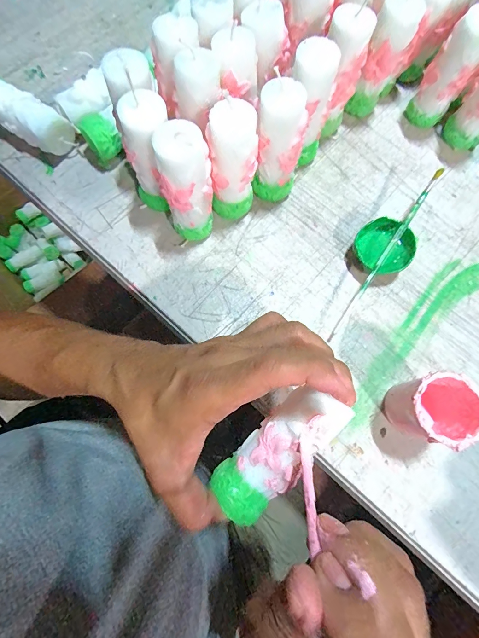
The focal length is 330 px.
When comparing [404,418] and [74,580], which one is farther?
[404,418]

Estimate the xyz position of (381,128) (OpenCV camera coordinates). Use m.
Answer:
(0.164, -0.221, 0.378)

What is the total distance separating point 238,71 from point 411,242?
214 mm

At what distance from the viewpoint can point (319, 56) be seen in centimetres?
26.8

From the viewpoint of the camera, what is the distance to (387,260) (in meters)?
0.310

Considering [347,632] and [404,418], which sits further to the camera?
[404,418]

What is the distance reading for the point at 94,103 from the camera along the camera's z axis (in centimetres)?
32.9

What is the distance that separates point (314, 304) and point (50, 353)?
238 mm

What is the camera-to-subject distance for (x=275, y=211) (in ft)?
1.124

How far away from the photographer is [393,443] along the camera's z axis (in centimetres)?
28.5

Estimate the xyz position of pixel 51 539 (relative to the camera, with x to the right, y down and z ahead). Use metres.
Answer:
(-0.119, 0.140, 0.207)

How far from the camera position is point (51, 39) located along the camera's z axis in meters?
0.404

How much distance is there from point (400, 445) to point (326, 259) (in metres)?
0.184

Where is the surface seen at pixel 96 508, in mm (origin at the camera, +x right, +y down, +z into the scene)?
(-114, 151, 260)

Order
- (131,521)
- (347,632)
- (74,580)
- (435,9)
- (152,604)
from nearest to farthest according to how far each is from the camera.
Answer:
(347,632), (74,580), (152,604), (131,521), (435,9)

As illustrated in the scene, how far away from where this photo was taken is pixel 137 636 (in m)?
0.207

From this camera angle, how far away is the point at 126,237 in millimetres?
331

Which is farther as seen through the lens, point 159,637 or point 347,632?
point 159,637

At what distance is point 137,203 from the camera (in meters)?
0.342

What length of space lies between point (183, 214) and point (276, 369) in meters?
0.182

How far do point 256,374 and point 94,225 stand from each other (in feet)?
0.862

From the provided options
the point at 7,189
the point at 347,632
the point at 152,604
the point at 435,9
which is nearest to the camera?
the point at 347,632

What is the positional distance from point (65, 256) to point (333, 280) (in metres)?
1.056
